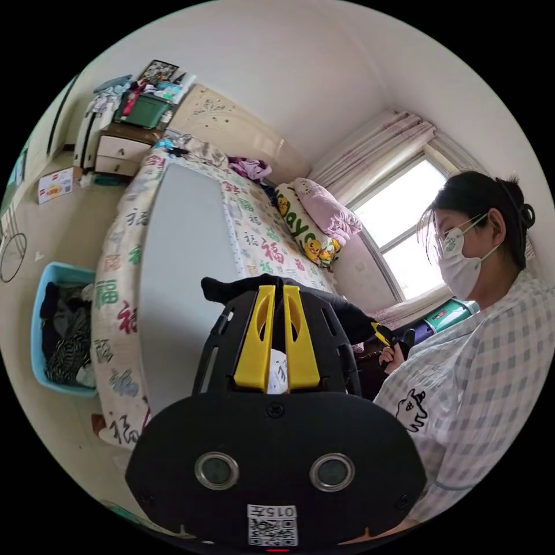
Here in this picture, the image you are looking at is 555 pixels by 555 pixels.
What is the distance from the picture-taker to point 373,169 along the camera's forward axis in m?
1.57

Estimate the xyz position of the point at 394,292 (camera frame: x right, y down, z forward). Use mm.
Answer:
(1311, 110, 1558)

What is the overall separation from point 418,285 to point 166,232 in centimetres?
245.9

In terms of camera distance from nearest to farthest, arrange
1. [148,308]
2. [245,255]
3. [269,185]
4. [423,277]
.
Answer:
[148,308] < [245,255] < [423,277] < [269,185]

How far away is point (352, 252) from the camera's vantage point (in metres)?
1.92

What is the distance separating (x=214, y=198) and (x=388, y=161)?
213.9 centimetres

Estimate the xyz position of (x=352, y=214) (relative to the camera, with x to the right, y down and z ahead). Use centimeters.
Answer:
(74.2, -69.2, 145.0)

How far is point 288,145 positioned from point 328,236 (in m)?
1.60

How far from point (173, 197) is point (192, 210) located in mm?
156

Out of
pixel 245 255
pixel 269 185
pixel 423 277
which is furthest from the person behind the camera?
pixel 269 185

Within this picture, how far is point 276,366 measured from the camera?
70.0cm

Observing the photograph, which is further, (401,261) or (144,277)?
(401,261)

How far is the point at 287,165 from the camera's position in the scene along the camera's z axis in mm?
2104

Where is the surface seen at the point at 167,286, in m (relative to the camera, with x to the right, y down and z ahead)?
(-0.437, 0.013, 0.549)

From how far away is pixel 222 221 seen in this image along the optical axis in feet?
3.28

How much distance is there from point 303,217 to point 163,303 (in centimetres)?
148.9

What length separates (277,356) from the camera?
0.75 meters

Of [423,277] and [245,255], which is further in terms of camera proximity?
[423,277]

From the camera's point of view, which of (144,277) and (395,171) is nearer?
(144,277)

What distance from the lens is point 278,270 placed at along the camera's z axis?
1.17 metres

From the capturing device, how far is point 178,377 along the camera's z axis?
1.363ft

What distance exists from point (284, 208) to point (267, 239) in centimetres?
67.2

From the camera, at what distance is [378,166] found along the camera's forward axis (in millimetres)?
1519
